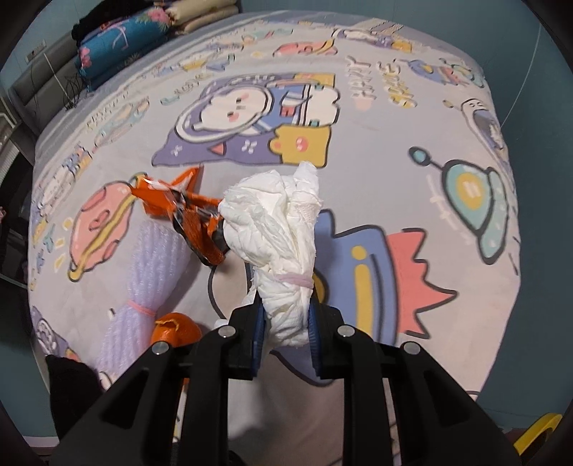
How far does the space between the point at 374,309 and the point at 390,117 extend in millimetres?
254

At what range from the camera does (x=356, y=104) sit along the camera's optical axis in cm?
27.0

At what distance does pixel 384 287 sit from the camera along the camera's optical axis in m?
0.16

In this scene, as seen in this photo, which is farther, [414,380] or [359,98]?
[359,98]

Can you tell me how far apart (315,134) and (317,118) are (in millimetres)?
36

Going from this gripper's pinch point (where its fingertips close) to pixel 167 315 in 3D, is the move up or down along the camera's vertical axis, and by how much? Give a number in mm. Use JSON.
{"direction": "down", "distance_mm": 24}

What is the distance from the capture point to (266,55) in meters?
0.40

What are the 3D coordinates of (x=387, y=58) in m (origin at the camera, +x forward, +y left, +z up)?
(0.356, -0.240, 0.412)

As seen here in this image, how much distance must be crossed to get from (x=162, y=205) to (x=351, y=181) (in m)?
0.19

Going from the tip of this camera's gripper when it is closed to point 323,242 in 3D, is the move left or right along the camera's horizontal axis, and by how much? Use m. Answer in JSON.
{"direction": "right", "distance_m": 0.031}

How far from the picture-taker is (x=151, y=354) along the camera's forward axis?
0.06 meters

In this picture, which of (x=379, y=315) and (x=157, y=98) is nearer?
(x=379, y=315)

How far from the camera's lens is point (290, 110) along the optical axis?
0.28 m

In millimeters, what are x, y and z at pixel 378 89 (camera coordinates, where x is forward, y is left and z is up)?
(286, -153, 238)

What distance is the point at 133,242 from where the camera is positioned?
0.21 meters

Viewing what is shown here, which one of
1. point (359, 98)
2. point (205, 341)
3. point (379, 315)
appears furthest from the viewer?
point (359, 98)

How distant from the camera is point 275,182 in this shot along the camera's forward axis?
0.12 m

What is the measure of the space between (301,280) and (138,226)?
21.5cm

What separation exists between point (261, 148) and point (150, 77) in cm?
62.0

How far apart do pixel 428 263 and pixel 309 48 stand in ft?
1.77

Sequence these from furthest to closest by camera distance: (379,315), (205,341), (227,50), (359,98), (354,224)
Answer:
(227,50)
(359,98)
(354,224)
(379,315)
(205,341)

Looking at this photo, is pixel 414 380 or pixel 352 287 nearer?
pixel 414 380

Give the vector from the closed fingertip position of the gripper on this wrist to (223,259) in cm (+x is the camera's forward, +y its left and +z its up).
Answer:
(5.7, 5.6, 1.4)

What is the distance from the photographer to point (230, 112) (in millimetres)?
293

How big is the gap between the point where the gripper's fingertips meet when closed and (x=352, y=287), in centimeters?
6.6

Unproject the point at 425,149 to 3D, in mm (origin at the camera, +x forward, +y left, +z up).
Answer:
(222, -175, 105)

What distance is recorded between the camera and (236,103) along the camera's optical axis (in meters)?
0.30
